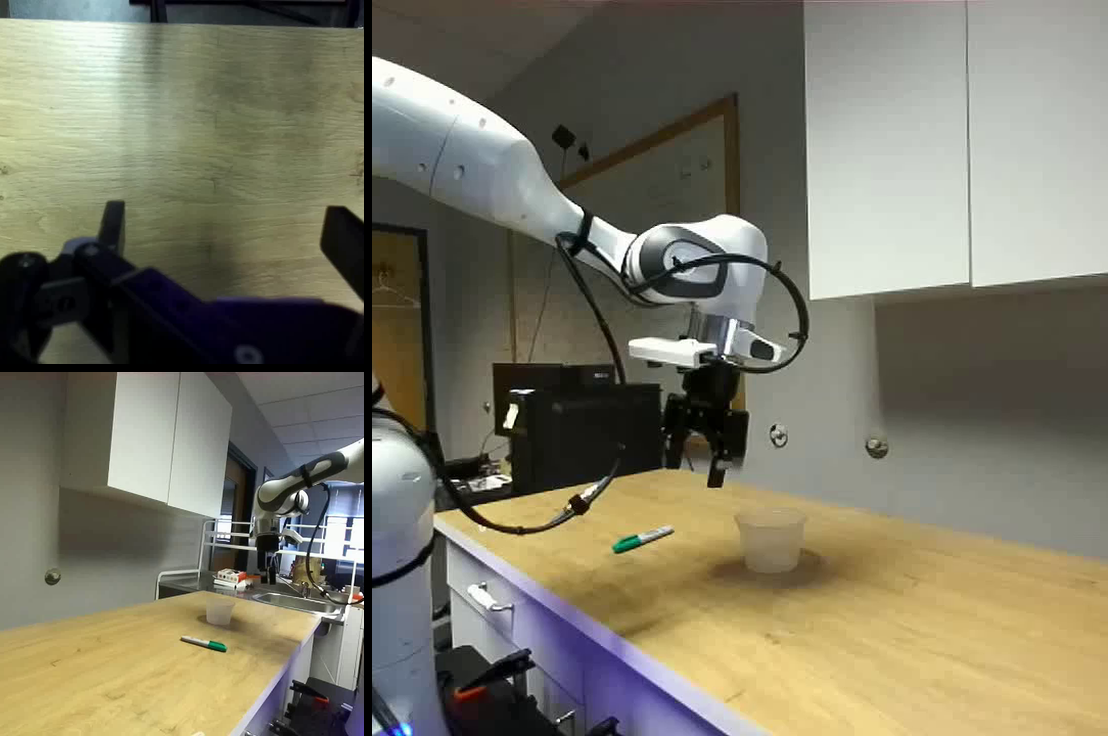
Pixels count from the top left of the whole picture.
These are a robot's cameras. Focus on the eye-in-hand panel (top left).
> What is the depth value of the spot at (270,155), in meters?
0.349 m
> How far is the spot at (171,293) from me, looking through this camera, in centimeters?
9.0 cm
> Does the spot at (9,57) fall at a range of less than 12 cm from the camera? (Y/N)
N
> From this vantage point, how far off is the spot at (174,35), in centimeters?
31.7 cm
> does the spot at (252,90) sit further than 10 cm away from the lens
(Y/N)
Y
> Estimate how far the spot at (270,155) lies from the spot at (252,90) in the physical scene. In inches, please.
2.4 in
